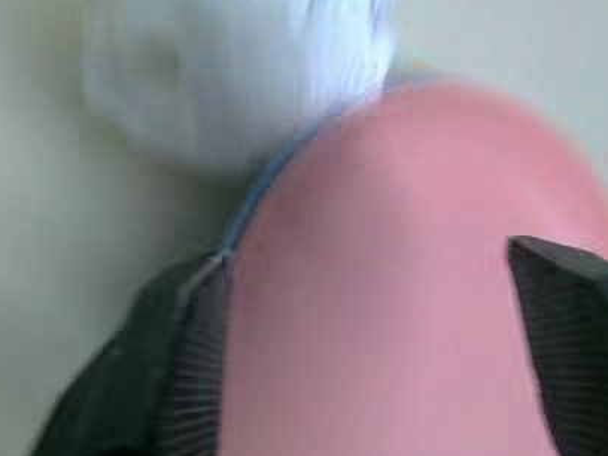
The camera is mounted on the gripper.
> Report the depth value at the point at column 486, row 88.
24.8 cm
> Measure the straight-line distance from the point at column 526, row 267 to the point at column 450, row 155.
11.9 cm
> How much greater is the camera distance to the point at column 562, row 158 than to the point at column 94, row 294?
11.1 cm
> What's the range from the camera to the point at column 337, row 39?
14.9 cm
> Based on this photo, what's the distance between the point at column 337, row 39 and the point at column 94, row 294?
8.7 cm
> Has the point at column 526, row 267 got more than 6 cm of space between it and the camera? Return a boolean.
True
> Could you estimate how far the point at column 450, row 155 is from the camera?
21.0 cm
